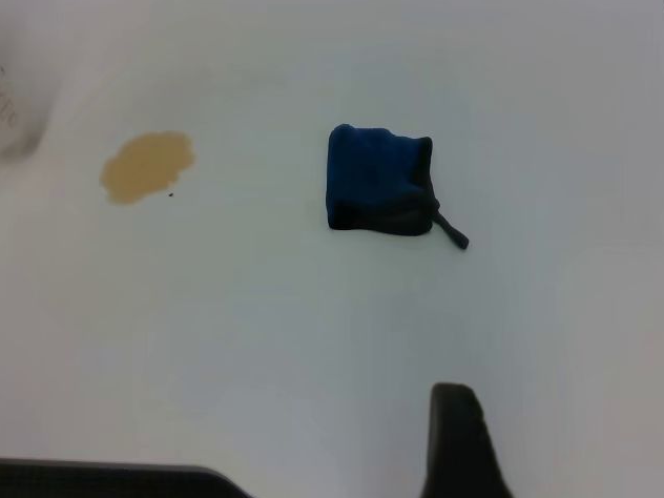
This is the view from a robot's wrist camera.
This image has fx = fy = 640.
[request] Could you estimate how far point [476, 330] is from the camera? Give it in centimeters.
[reply] Around 51.4 cm.
[request] More than 90 cm between the camera and the rag? Answer yes or no. Write "not visible" for anything that's not in the picture.
[reply] No.
